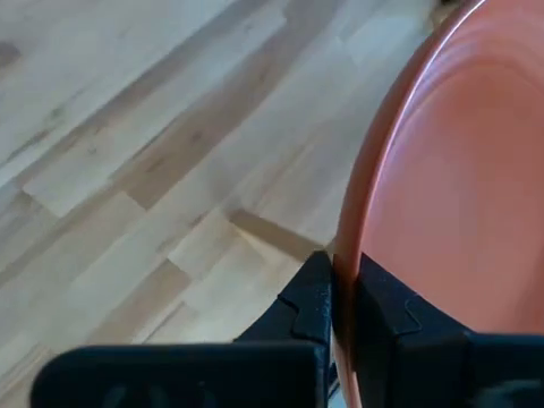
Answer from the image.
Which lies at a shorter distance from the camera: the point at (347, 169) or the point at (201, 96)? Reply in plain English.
Going with the point at (201, 96).
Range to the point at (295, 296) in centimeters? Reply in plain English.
It's roughly 7.4 centimetres from the lens.
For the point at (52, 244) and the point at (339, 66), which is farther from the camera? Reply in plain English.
The point at (339, 66) is farther.
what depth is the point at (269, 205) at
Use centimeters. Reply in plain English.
Estimated at 40.2 centimetres.
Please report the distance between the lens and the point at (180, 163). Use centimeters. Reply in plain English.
It's roughly 34.9 centimetres from the lens.
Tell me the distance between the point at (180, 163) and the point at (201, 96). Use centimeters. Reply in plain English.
Looks like 6.5 centimetres.
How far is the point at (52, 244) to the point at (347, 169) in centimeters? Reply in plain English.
~31.2 centimetres
